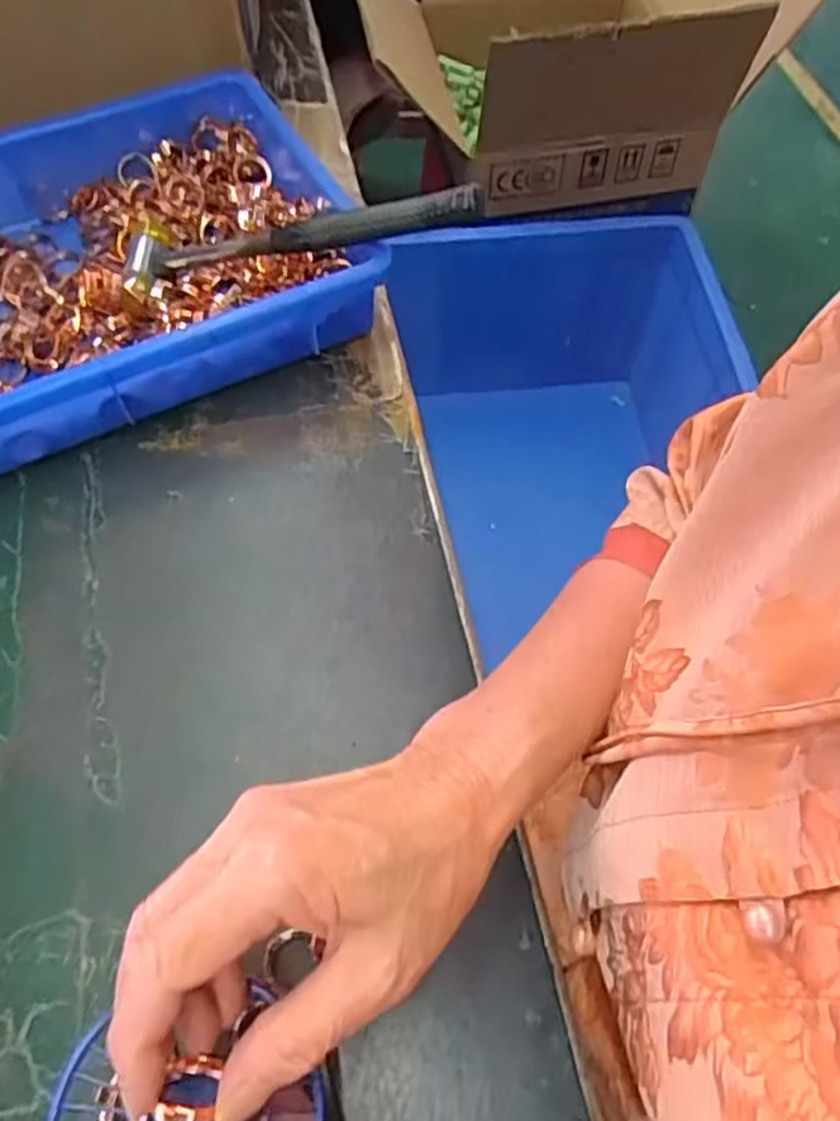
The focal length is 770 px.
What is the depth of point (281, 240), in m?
0.470
